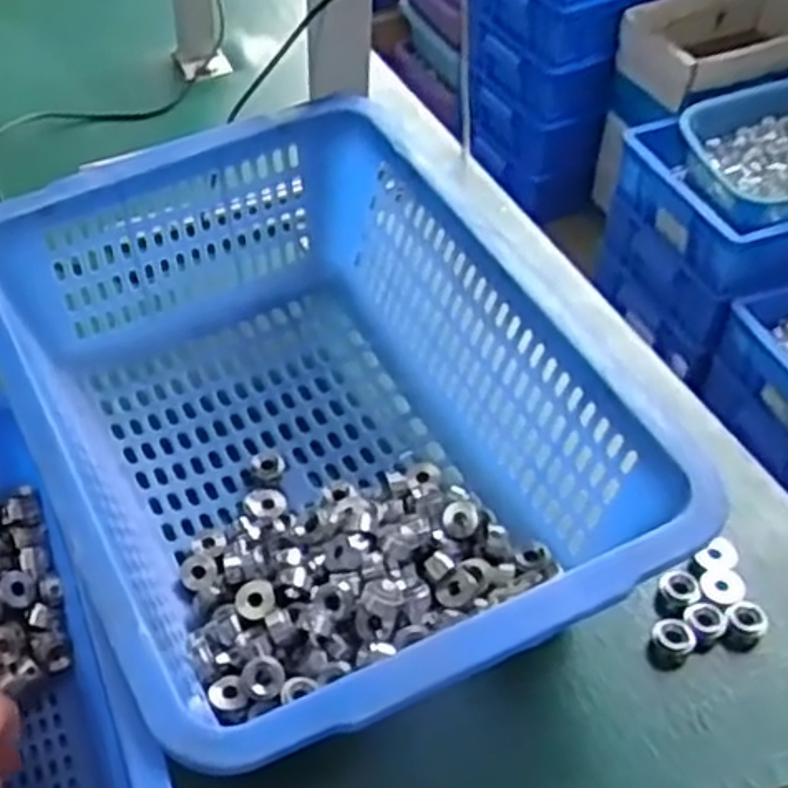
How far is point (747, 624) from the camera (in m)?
0.50
